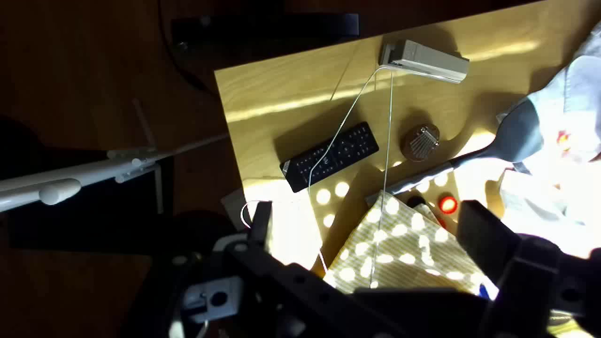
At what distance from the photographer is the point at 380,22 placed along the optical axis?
4.177 feet

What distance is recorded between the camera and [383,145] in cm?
58.6

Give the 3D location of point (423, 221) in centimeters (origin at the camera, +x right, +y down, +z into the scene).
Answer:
(20.2, 8.4, 57.3)

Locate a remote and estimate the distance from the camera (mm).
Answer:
(331, 157), 556 mm

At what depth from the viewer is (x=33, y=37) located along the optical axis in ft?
3.938

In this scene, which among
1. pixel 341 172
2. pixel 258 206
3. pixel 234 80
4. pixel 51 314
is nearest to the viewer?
pixel 258 206

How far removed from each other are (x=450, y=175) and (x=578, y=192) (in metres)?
0.233

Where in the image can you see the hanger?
(388, 135)

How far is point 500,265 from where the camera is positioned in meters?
0.128

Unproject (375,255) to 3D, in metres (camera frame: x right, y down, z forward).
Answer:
(0.122, 0.140, 0.575)

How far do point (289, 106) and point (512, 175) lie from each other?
0.403 m

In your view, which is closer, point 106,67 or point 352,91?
point 352,91

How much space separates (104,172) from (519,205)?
2.457 ft

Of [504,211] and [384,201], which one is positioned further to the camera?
[504,211]

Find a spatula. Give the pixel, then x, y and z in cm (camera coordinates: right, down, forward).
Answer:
(514,135), at (35.4, -5.9, 57.4)

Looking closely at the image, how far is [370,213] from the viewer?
0.562m

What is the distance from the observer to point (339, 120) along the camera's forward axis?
575mm

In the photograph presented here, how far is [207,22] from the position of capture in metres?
1.106

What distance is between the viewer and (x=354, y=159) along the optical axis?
560 millimetres

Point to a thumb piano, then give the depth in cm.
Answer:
(420, 142), 56.8 cm

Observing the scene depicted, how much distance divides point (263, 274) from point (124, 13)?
139.8cm

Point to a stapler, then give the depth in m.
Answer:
[429, 60], 0.528 m
